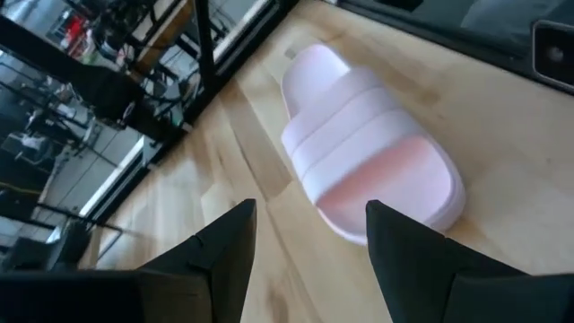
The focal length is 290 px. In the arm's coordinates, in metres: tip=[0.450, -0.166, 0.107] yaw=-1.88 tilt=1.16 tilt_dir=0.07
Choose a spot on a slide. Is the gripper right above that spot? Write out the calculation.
Slide: pixel (372, 161)
Spot straight below the gripper: (431, 286)
Gap right in the image ≈ -0.003 m
Gap up in the image ≈ 0.077 m
Image right, in the arm's axes = (cos(yaw), sin(yaw)) = (cos(-1.88), sin(-1.88)) = (-0.304, -0.953)
Image up, in the arm's axes = (-sin(yaw), cos(yaw)) = (0.953, -0.304)
Move = gap right * image right + gap up * image up = -0.003 * (-0.304, -0.953) + 0.077 * (0.953, -0.304) = (0.074, -0.021) m
New position = tip + move = (0.450, -0.166) + (0.074, -0.021) = (0.524, -0.187) m
Distance to move = sqrt(0.074^2 + (-0.021)^2) = 0.077 m
Lined up (within 0.02 m)? 0.077 >= 0.02, so no
